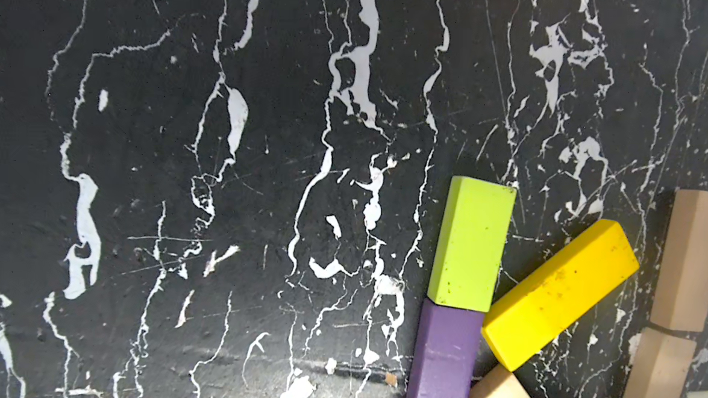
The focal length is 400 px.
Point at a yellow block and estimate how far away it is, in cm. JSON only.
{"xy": [549, 299], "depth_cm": 21.3}
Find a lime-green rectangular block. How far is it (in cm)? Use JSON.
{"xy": [477, 214], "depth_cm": 19.8}
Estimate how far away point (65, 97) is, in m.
0.171
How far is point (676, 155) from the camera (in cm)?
23.3
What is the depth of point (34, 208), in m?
0.174
